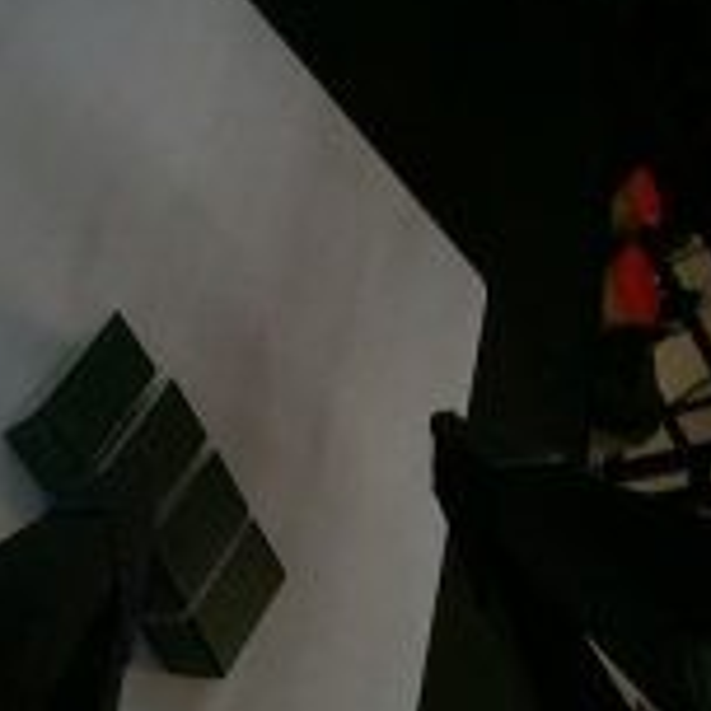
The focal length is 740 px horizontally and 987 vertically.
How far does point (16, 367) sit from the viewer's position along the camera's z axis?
0.810ft

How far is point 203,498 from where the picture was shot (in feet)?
0.811

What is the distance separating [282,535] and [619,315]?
72.6 centimetres

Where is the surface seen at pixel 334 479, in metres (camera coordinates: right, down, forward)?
(-0.010, 0.043, 0.338)

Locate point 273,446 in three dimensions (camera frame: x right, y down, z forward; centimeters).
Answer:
(-3.6, 3.0, 31.7)

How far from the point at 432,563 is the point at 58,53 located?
0.810 feet

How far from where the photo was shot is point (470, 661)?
0.381m

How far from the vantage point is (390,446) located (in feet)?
1.199

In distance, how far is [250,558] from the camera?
10.09 inches

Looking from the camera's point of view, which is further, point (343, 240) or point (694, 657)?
point (343, 240)

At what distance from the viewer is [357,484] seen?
0.347m

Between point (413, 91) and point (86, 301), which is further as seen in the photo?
point (413, 91)

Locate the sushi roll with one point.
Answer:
[156,516]

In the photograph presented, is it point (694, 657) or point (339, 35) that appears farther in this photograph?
point (339, 35)

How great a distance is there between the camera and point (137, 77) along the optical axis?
298 mm

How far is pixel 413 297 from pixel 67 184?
18.9 cm

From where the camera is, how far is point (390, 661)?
1.127 ft

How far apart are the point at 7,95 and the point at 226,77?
0.103m
